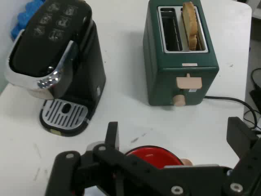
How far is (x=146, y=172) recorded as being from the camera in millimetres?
108

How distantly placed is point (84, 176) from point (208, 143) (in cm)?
50.0

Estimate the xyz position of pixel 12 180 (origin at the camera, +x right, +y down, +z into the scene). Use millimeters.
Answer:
(-248, 174, 522)

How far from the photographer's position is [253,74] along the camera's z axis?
1363 millimetres

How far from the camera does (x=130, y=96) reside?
2.076 feet

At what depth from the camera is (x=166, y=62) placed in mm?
491

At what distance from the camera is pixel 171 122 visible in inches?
23.64

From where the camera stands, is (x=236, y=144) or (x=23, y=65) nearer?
(x=236, y=144)

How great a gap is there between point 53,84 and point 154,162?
0.263m

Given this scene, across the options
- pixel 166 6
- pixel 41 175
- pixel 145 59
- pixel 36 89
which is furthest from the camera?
pixel 145 59

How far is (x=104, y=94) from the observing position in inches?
24.82

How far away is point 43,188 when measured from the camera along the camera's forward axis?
0.517 m

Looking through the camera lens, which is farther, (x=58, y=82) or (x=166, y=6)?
(x=166, y=6)

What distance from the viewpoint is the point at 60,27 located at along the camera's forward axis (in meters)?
0.414

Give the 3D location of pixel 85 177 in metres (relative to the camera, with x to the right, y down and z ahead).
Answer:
(-0.023, 0.041, 0.128)

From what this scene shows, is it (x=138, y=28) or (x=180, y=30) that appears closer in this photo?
(x=180, y=30)

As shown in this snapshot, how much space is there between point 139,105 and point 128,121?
2.12 inches

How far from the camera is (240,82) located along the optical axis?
67.1cm

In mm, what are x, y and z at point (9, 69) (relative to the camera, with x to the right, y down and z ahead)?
(-182, -42, 372)

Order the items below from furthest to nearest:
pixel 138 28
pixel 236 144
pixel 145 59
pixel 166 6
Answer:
pixel 138 28, pixel 145 59, pixel 166 6, pixel 236 144

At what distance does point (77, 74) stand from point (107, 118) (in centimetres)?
14.9

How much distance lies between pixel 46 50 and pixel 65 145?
25.3 centimetres

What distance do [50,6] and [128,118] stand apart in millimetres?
299
